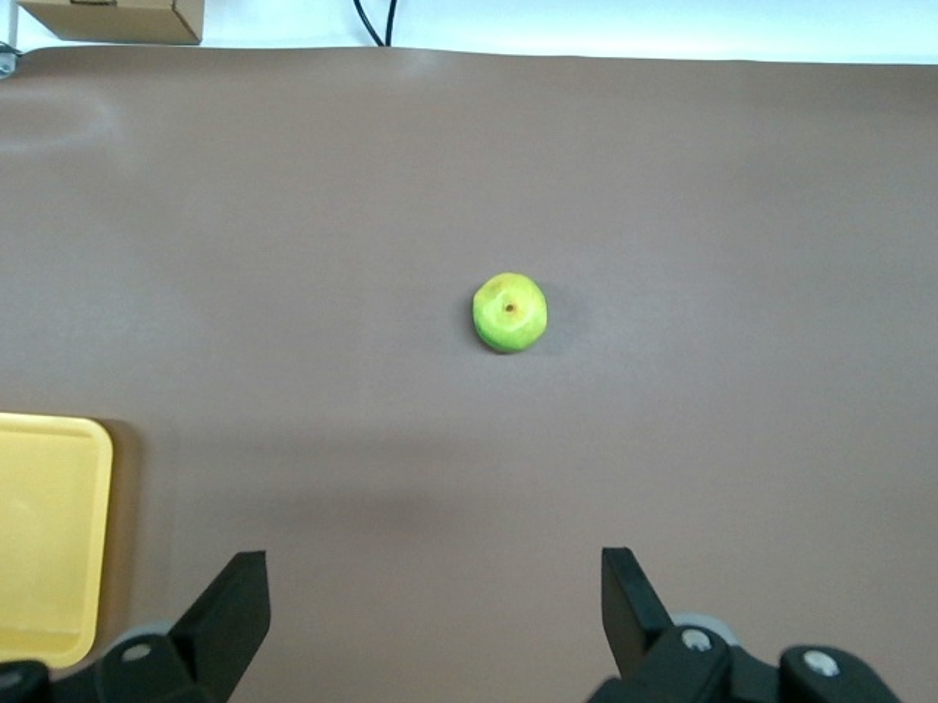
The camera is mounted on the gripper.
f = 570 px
Operator: what is distance of the apple seen at (509, 303) to the camera
Report lengths in metres. Tell me briefly.
Robot: Depth: 0.573 m.
Operator: width of the apple seen at (509, 303) (metres)? Tell me briefly.
Robot: 0.074 m, roughly.
